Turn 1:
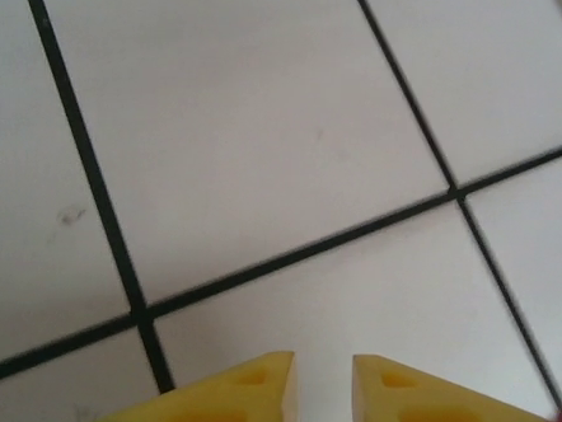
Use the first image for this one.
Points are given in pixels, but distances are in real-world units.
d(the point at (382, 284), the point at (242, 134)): 6 cm
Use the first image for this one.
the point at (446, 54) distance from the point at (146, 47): 10 cm
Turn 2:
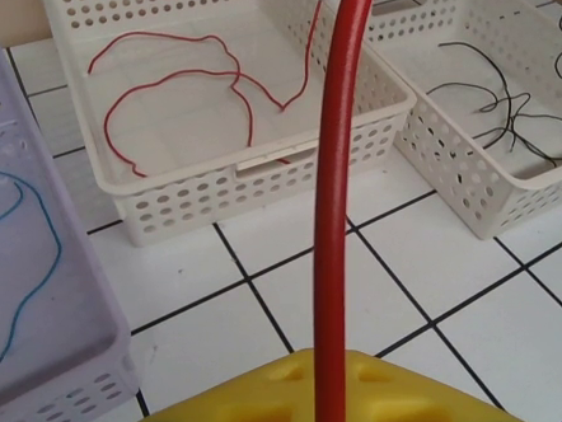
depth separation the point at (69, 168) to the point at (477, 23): 12 cm
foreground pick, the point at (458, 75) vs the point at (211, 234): The point at (211, 234)
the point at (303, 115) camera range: 51 cm
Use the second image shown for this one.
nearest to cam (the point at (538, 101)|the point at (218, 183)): The point at (218, 183)
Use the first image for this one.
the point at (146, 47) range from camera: 15 cm
